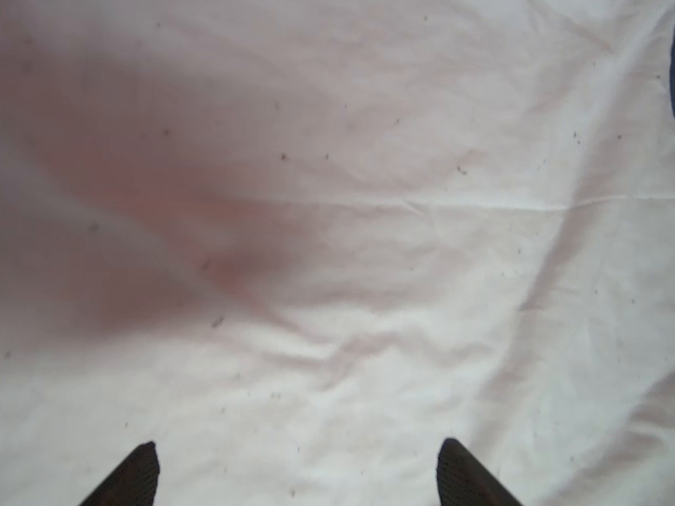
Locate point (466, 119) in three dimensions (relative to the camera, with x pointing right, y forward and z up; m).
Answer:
(0.066, 0.195, 0.066)

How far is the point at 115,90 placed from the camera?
0.133m

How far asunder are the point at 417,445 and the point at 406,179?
0.127 meters

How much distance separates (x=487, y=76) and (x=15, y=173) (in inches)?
8.86

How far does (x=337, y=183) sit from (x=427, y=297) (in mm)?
72

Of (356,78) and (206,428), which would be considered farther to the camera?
(356,78)

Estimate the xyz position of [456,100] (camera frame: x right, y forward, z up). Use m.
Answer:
(0.061, 0.193, 0.074)

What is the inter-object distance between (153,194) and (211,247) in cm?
3.1

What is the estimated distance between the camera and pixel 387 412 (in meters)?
0.177

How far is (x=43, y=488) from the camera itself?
12.1 centimetres

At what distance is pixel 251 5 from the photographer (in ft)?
0.504

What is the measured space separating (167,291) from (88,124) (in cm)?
6.9

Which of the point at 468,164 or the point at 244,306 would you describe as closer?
the point at 244,306

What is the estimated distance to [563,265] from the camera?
0.220m

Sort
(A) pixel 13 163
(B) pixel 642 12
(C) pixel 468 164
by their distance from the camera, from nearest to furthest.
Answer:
(A) pixel 13 163, (C) pixel 468 164, (B) pixel 642 12

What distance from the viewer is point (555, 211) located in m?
0.218

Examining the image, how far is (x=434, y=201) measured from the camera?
18.7 cm

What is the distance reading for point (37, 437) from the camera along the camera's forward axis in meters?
0.121

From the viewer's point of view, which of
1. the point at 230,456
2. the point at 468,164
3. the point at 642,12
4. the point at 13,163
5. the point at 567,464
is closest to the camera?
the point at 13,163

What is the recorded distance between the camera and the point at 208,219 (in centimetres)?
14.6

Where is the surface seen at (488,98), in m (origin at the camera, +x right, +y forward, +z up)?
(0.080, 0.200, 0.077)

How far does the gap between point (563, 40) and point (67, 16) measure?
253 millimetres

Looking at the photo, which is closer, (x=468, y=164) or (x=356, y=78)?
(x=356, y=78)
